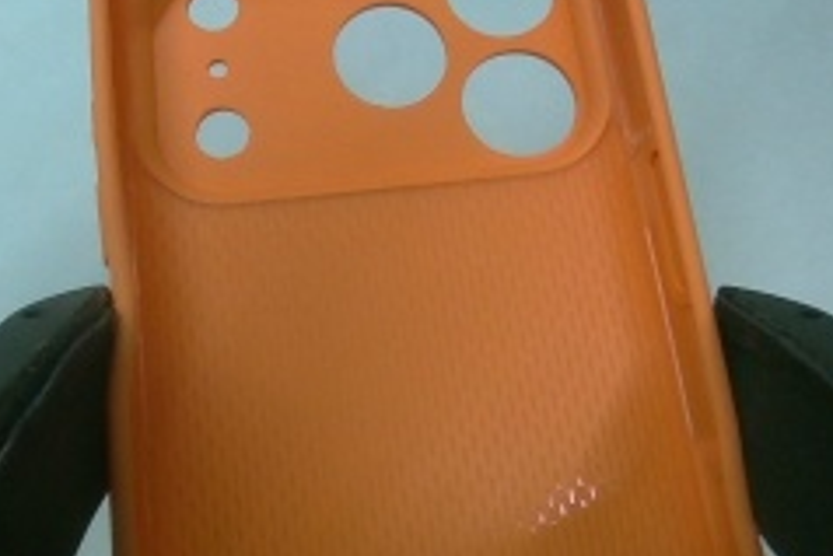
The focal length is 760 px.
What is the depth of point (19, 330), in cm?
8.0
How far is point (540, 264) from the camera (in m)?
0.09
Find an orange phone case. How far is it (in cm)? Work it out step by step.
Pixel: (432, 501)
Opposite edges: (117, 299), (701, 273)
Size in the image = sqrt((701 - 117)^2 + (299 - 273)^2) = 585 px
True size: about 6.5 cm
Distance from the camera = focal length * true size / size in the image = 760 * 6.5 / 585 = 8.4 cm
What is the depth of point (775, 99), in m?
0.19
